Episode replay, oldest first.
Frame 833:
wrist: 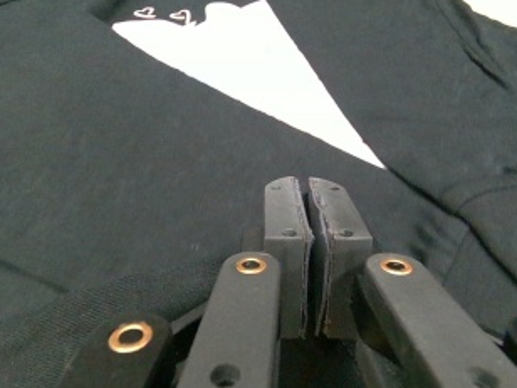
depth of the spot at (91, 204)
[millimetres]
152 millimeters.
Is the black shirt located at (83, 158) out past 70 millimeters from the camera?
Yes.
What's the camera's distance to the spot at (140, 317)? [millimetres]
61 millimeters.
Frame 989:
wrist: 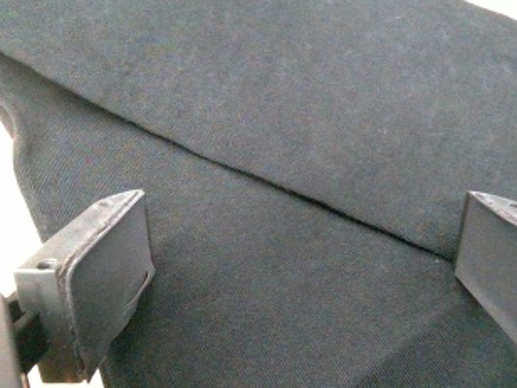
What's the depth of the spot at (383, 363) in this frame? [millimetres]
81 millimeters.
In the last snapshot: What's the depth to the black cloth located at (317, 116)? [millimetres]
109 millimeters.
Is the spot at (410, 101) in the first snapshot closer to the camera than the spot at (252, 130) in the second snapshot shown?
No.
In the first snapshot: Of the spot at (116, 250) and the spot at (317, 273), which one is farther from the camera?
The spot at (116, 250).
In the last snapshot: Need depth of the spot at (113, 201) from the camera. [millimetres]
84 millimeters.
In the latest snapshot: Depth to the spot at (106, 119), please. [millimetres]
111 millimeters.
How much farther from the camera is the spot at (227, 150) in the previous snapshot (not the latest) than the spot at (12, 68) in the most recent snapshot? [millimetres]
53 millimeters.
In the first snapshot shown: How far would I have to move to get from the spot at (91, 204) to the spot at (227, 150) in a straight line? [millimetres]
63 millimeters.
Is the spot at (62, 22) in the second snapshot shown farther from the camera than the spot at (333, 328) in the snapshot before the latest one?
Yes.
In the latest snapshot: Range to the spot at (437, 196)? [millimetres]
97 millimeters.
